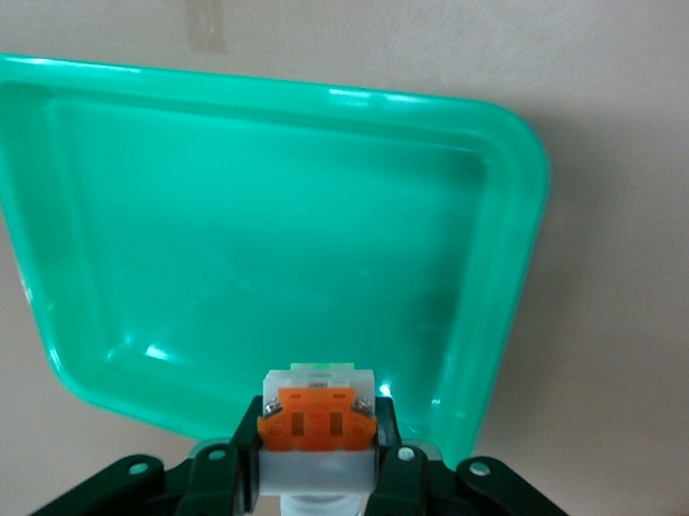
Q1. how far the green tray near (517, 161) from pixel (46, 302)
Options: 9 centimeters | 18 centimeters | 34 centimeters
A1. 34 centimeters

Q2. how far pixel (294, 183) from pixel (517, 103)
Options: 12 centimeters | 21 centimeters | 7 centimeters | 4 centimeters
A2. 12 centimeters

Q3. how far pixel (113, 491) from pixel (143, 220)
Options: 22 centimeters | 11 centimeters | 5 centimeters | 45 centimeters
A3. 22 centimeters

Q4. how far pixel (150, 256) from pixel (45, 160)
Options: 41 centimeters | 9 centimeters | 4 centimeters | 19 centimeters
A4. 9 centimeters

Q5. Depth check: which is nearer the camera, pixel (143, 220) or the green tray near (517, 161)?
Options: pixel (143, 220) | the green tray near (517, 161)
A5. the green tray near (517, 161)

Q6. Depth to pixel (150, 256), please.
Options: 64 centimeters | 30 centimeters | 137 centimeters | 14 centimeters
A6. 30 centimeters

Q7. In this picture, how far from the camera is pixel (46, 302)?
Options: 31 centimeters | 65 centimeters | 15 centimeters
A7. 31 centimeters

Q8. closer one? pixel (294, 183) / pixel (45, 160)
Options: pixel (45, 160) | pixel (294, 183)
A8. pixel (294, 183)

